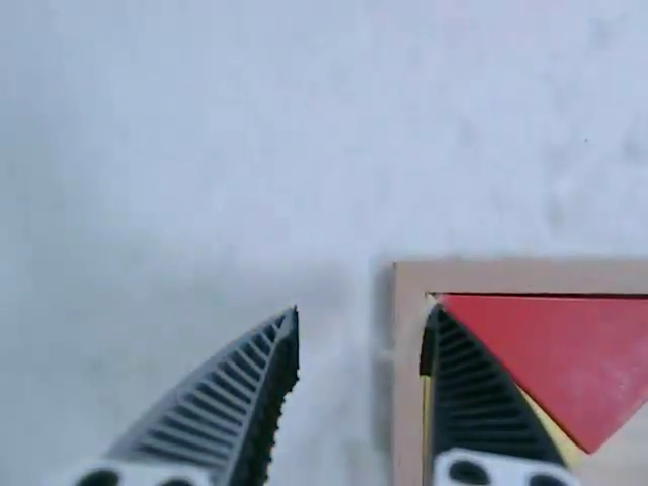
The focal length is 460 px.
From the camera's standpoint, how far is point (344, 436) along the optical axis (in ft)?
0.494

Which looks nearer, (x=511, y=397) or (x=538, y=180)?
(x=511, y=397)

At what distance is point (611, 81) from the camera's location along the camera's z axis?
154 millimetres

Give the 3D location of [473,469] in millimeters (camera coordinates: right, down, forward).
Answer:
(25, 38, 77)

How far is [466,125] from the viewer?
0.509 feet

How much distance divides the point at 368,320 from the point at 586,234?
7.8 centimetres

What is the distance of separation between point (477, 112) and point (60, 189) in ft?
0.475

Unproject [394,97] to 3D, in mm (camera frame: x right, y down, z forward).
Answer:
(24, -50, 156)

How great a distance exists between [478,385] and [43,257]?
0.144m

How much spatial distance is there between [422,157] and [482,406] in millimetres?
88

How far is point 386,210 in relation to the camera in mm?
154

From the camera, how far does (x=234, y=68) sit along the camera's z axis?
0.158 meters

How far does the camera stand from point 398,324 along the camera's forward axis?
144mm

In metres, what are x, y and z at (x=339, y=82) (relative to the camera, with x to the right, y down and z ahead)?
(0.005, -0.055, 0.157)

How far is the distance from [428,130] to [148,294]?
0.110m

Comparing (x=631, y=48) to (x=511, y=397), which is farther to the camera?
(x=631, y=48)

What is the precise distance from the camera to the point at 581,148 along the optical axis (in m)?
0.153

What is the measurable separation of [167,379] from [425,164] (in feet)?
0.370

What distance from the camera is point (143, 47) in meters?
0.160

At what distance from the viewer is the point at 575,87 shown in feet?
0.507
